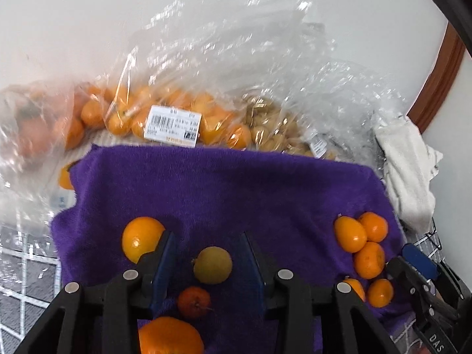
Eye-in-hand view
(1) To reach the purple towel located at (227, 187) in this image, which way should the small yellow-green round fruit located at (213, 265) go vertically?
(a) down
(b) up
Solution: b
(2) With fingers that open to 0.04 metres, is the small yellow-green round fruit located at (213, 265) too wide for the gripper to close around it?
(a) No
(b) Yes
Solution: a
